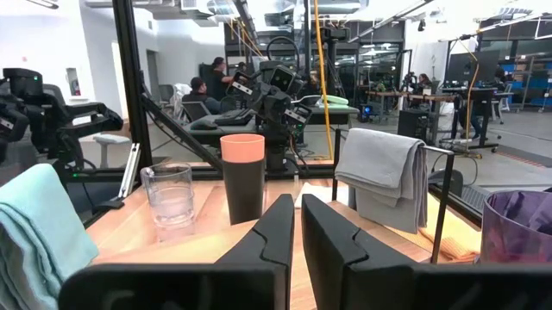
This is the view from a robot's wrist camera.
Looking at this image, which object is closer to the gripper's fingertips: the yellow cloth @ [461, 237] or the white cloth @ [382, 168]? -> The white cloth
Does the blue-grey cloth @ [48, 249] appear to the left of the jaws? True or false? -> True
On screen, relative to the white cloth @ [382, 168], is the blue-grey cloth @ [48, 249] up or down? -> Down
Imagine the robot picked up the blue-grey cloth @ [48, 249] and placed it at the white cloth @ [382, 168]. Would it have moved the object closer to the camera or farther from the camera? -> Farther
